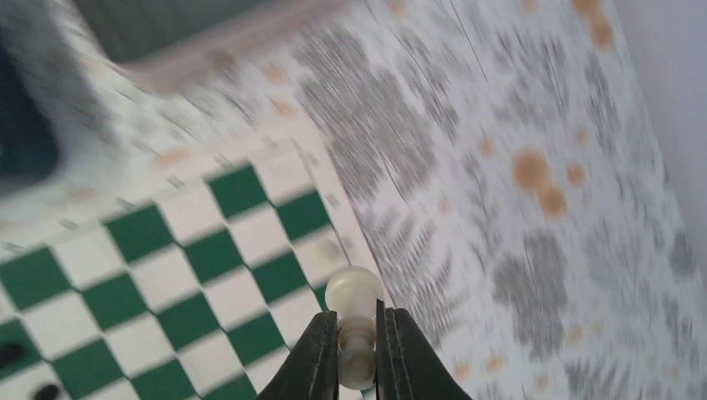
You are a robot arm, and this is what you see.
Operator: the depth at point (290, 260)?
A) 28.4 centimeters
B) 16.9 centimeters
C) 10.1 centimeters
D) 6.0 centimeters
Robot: A
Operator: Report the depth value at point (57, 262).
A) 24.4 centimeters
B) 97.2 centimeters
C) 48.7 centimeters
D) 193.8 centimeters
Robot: A
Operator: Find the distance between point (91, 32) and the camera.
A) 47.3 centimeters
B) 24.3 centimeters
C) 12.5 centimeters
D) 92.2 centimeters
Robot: B
